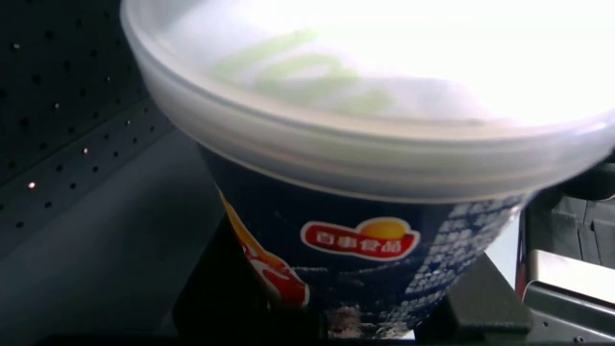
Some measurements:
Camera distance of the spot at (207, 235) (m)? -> approx. 0.280 m
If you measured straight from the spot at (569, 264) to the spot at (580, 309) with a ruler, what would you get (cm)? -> approx. 5.0 cm
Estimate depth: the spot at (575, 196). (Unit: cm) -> approx. 43.4 cm
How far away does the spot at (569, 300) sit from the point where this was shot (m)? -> approx. 0.354 m
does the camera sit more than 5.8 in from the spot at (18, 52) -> yes
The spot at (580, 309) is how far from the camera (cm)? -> approx. 35.4 cm
